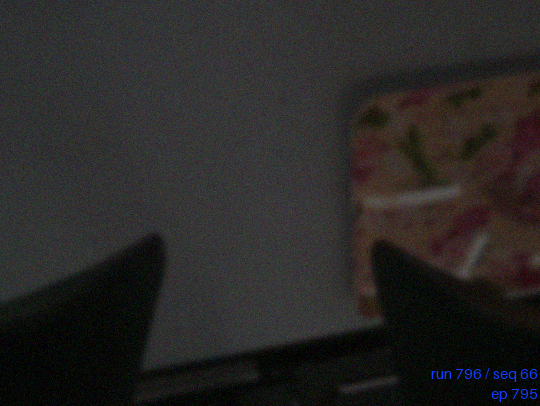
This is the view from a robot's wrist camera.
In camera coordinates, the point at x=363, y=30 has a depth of 25.7cm.
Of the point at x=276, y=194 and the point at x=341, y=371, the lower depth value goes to the point at x=276, y=194.
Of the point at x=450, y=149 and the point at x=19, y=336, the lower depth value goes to the point at x=19, y=336.
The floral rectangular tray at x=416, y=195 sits 31.4cm from the camera.
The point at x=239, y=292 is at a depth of 34.0cm.
